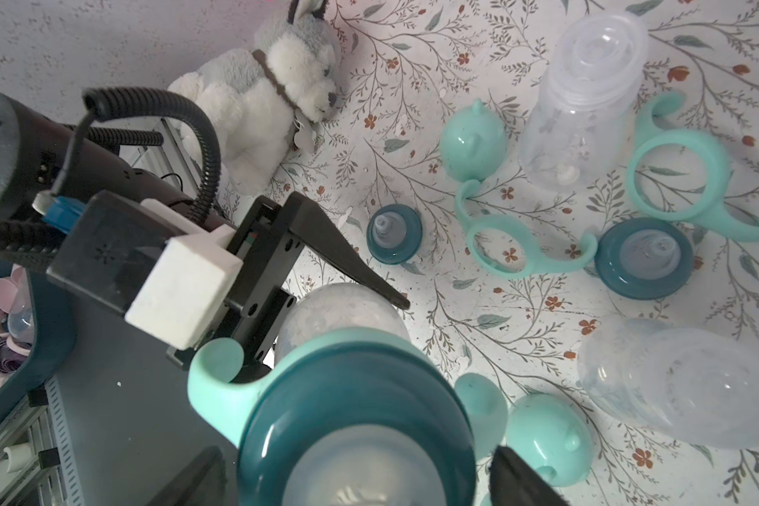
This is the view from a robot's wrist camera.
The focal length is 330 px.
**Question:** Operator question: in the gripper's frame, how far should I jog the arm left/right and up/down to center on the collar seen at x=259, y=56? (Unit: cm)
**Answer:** left: 12.3, up: 13.8

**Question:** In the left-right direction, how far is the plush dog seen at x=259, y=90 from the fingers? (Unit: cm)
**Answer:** left: 12.1

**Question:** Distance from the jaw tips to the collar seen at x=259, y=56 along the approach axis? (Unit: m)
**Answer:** 0.403

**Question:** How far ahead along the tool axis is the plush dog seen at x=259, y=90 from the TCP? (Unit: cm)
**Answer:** 37.9

